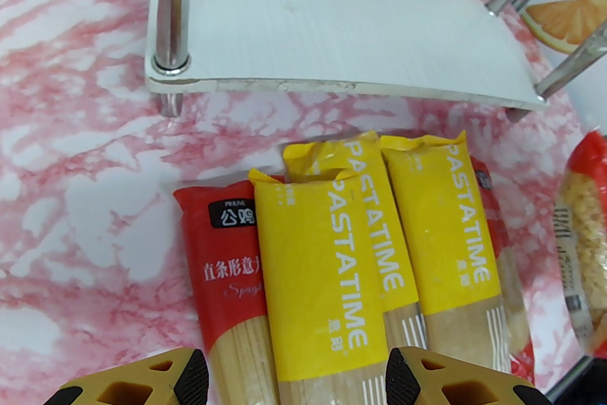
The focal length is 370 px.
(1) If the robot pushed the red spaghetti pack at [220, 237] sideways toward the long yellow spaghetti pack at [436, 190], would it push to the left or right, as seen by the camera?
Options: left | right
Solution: right
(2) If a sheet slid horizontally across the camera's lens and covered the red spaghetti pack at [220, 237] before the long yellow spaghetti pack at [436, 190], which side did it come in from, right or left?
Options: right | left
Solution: left
